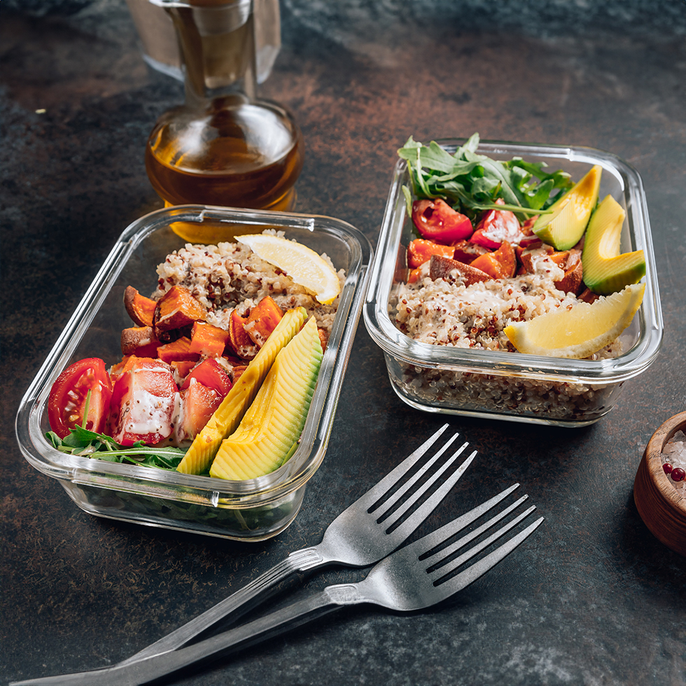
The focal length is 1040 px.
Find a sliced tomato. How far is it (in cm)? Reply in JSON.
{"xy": [143, 402], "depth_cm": 46.7}
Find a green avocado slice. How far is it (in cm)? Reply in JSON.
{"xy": [241, 395], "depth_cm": 46.1}
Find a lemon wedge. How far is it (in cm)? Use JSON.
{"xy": [577, 325], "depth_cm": 47.7}
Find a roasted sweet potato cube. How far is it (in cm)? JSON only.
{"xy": [454, 265], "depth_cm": 52.1}
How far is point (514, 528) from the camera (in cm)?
46.9
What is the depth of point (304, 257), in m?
0.533
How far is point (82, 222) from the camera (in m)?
0.642
